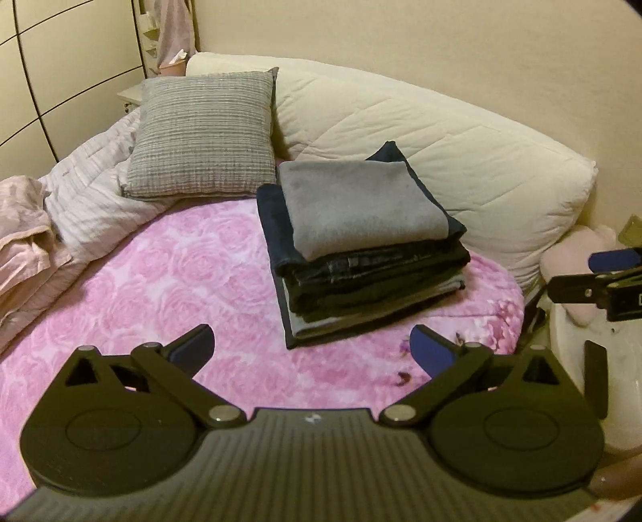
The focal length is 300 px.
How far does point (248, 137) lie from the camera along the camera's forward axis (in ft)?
2.458

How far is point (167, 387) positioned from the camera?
67mm

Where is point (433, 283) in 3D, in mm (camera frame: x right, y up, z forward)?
(187, -50, 452)

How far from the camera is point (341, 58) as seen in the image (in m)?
0.731

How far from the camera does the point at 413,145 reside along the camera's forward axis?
581 mm

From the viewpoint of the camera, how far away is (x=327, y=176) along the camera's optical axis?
17.72 inches

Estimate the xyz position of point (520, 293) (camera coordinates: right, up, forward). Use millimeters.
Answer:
(440, -88, 530)

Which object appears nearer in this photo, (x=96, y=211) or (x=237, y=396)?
(x=237, y=396)

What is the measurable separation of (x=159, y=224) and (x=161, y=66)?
1.023 meters

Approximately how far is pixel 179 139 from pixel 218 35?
0.727m

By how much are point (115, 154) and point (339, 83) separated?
75.6cm

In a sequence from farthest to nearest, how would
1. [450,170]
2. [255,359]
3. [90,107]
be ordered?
1. [90,107]
2. [450,170]
3. [255,359]

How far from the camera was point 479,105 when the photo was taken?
55.8 centimetres

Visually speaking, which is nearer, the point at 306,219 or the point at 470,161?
the point at 306,219

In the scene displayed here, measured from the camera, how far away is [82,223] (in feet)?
1.889

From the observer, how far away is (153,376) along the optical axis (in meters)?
0.070

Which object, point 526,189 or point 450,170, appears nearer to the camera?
point 526,189

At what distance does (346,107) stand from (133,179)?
0.567m

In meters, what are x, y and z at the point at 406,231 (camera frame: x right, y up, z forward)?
(0.124, 0.029, 0.398)

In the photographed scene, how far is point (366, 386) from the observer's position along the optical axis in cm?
42.5

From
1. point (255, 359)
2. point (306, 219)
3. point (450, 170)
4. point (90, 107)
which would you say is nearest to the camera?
point (306, 219)

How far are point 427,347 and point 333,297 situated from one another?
321 millimetres

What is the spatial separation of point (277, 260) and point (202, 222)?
15.98 inches
